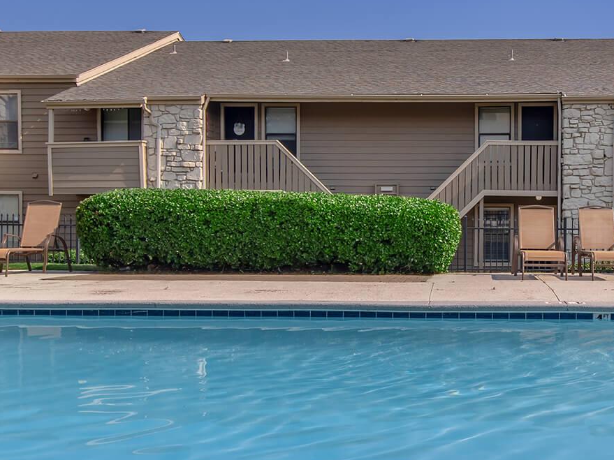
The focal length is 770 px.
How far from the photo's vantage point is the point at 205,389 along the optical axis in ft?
21.5

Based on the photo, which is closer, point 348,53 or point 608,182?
point 608,182

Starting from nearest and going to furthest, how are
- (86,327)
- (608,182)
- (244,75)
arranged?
1. (86,327)
2. (608,182)
3. (244,75)

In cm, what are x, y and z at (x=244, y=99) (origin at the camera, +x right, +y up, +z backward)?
(-142, 308, -1858)

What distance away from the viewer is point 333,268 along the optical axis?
46.7 feet

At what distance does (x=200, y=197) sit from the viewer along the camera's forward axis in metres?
14.1

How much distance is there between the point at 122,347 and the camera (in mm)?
8530

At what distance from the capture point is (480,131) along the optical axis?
18.9 m

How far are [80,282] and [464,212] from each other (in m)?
8.22

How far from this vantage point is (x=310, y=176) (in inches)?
695

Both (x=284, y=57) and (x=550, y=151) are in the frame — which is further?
(x=284, y=57)

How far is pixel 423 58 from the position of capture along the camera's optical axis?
2075cm

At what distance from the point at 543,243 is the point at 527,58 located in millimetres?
8017

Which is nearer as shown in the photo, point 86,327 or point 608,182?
point 86,327

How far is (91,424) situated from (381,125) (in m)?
14.7

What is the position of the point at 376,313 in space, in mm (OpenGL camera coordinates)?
(905, -1067, -9811)

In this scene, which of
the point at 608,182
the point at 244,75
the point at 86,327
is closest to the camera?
the point at 86,327

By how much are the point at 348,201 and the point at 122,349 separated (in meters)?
6.16

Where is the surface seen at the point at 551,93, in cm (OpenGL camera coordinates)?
(556, 310, -1707)

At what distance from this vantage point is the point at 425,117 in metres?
19.1

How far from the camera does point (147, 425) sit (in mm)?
5528

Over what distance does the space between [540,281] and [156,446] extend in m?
8.89

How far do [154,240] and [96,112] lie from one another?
24.7 ft
